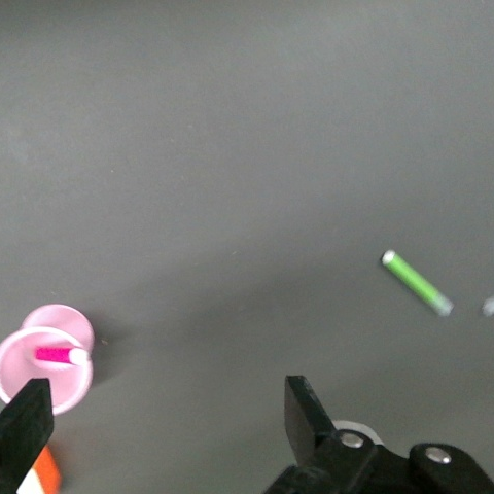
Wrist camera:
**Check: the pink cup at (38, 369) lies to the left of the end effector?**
Yep.

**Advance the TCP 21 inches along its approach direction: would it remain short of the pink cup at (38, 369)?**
Nope.

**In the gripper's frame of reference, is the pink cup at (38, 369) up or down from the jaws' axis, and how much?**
Down by 3.7 inches.

